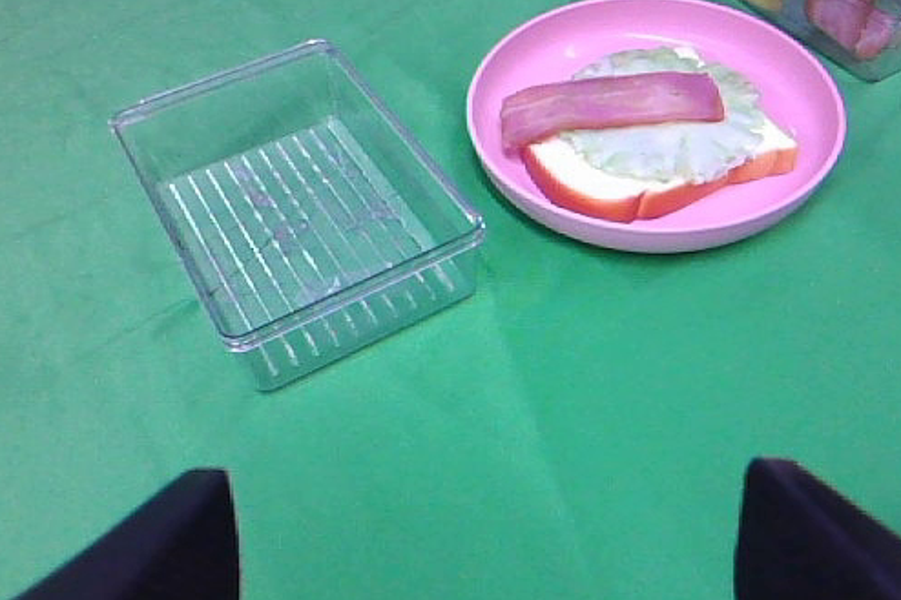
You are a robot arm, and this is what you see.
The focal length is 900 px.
**Where is the green cloth located at (489, 507) left-right relative to the gripper fingers, and how far (mm)? Answer in JSON. Count right as positive.**
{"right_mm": 6}

**Align with the bacon strip located at (537, 112): left or right? Answer in JSON.**
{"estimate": "right"}

**What's the depth of the bacon strip located at (537, 112) in this frame (mm)? Answer in JSON.**
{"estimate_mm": 517}

